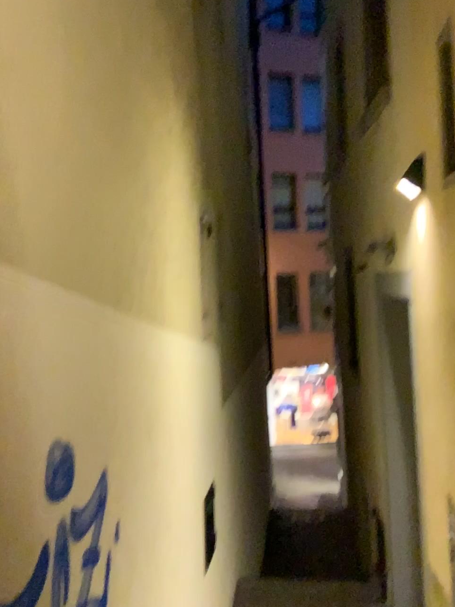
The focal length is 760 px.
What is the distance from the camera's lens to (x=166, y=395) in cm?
376

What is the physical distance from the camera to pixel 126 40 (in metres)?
3.05

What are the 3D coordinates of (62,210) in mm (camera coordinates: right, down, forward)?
(-479, -269, 2189)

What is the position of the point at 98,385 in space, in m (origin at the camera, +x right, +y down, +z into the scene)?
(-0.44, 0.28, 2.59)

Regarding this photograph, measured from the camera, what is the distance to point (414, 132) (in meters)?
4.38

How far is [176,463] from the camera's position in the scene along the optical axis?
4078 mm

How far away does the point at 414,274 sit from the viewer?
4.30m

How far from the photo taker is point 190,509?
4.44 meters

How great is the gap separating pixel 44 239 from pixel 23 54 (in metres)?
0.48

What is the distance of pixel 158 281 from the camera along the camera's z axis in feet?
11.8

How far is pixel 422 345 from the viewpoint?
369cm

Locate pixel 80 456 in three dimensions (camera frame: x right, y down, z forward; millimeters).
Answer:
(-454, 470, 2369)

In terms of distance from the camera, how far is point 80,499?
230 cm
